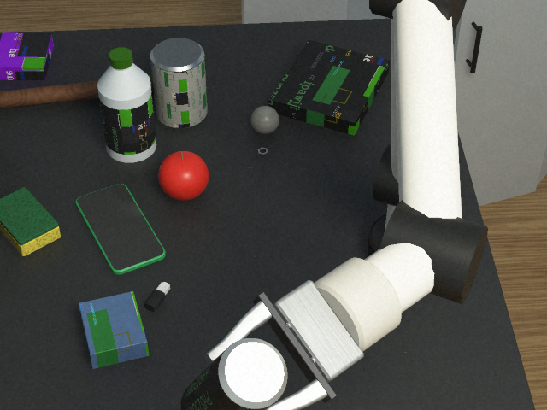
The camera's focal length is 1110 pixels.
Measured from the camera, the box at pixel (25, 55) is 164 centimeters away.
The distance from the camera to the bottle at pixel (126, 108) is 145 centimeters.
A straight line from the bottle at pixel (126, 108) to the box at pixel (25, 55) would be 28 centimeters long.
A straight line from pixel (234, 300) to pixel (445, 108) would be 46 centimeters long.
